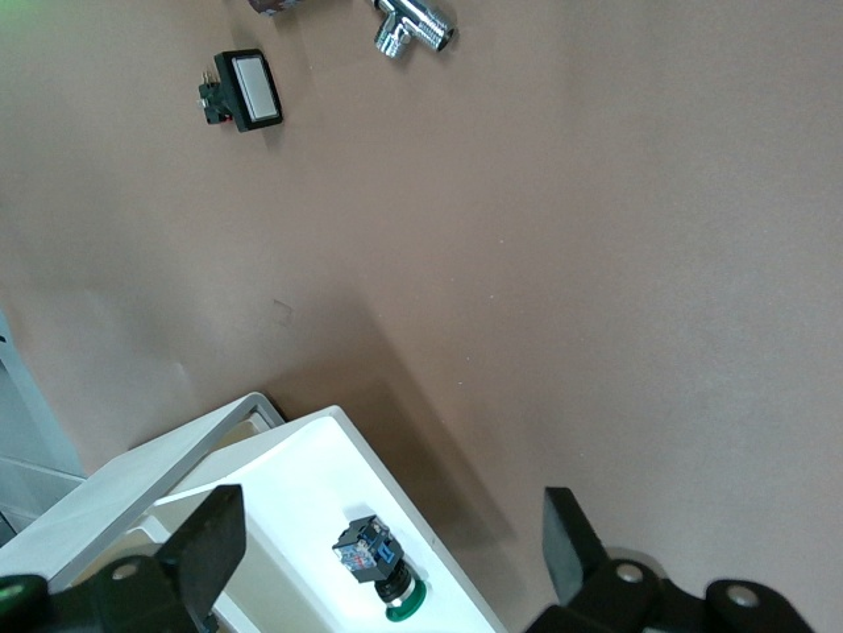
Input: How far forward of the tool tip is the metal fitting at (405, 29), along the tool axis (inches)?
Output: 5.8 in.
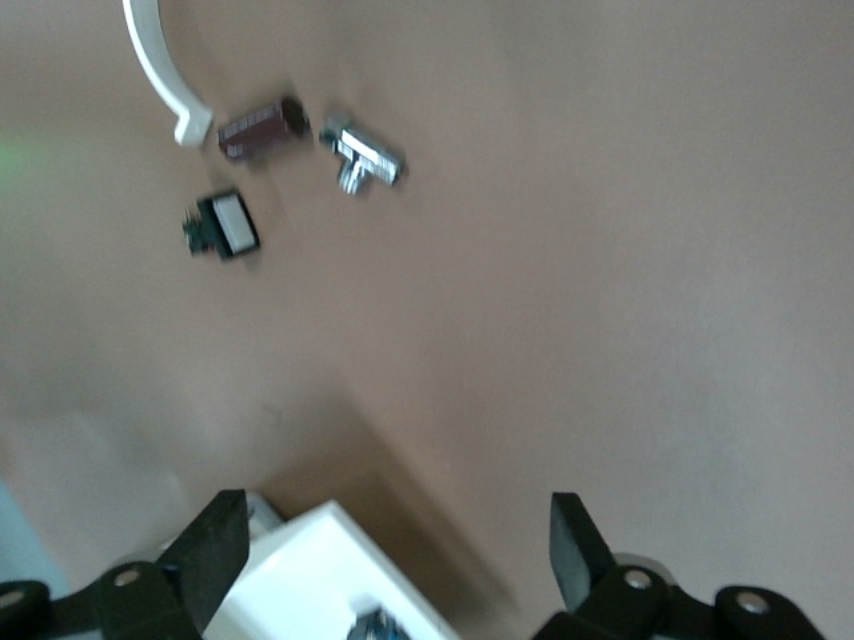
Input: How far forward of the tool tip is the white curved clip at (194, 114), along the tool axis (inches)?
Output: 8.9 in.
